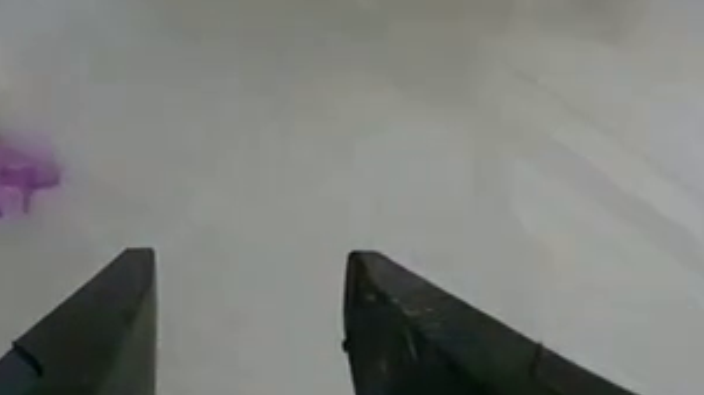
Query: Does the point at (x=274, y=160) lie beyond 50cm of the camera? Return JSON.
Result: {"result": false}
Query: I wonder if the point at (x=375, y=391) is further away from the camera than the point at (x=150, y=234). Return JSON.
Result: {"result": false}
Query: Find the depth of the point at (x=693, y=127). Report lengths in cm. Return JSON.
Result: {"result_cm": 18.7}
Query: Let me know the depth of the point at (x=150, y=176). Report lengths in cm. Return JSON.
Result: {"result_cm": 20.2}
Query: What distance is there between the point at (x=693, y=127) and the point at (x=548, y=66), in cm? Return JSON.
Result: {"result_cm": 3.5}
